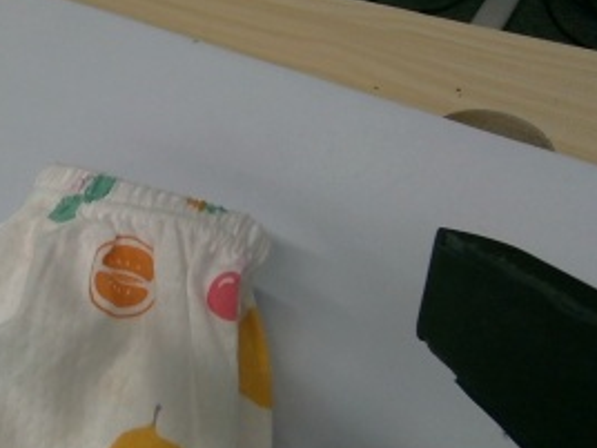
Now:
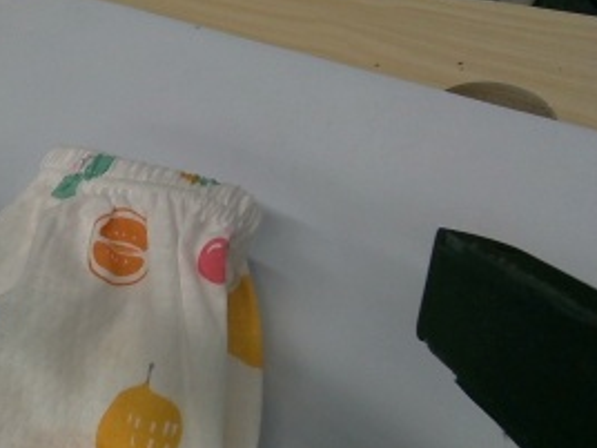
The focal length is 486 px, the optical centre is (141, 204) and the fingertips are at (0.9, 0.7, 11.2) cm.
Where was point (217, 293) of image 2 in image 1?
[227, 330]
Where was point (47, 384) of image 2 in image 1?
[44, 424]
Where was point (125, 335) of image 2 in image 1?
[128, 371]
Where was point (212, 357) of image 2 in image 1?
[223, 399]
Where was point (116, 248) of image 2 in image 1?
[119, 277]
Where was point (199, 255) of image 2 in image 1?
[209, 288]
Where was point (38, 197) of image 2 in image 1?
[34, 218]
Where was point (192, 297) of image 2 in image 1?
[202, 334]
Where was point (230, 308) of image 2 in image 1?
[240, 345]
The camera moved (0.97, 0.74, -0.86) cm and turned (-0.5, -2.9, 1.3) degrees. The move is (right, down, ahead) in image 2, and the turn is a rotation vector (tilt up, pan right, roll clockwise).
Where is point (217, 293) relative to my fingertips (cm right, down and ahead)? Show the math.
Match in image 1: (227, 330)
Lens distortion: small
With the camera's turn undone = (227, 330) rotated by (0.5, 2.9, -1.3) degrees = (255, 324)
Disparity in x = 255 - 217 = 38 px
Pixels from centre = 255 - 141 = 114 px
Depth = (focal length × move right - pixels from centre × move ahead) / disparity = (486 × 0.97 - 114 × (-0.86)) / 38 = (471.42 - (-98.04)) / 38 = 569.46 / 38 = 15.0 cm
Right of the camera = (x - centre x) × depth / focal length = (217 - 141) × 15.0 / 486 = 2.3 cm
Down from the camera = (y - centre y) × depth / focal length = (293 - 204) × 15.0 / 486 = 2.7 cm
From the fingertips = (right, down, depth) - fingertips = (2.3, 2.7, 15.0) - (0.9, 0.7, 11.2) = (1.4, 2.0, 3.8) cm
Between the fingers? no
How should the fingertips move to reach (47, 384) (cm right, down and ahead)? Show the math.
Match in image 1: (44, 424)
Lens distortion: small
With the camera's turn undone = (44, 424) rotated by (0.5, 2.9, -1.3) degrees = (75, 419)
Disparity in y = 419 - 384 = 35 px
Pixels from centre = 419 - 204 = 215 px
Depth = (focal length × move down - pixels from centre × move ahead) / disparity = (486 × 0.74 - 215 × (-0.86)) / 35 = (359.64 - (-184.9)) / 35 = 544.54 / 35 = 15.6 cm
Right of the camera = (x - centre x) × depth / focal length = (47 - 141) × 15.6 / 486 = -3.0 cm
Down from the camera = (y - centre y) × depth / focal length = (384 - 204) × 15.6 / 486 = 5.8 cm
From the fingertips = (right, down, depth) - fingertips = (-3.0, 5.8, 15.6) - (0.9, 0.7, 11.2) = (-3.9, 5.1, 4.4) cm
Between the fingers? no
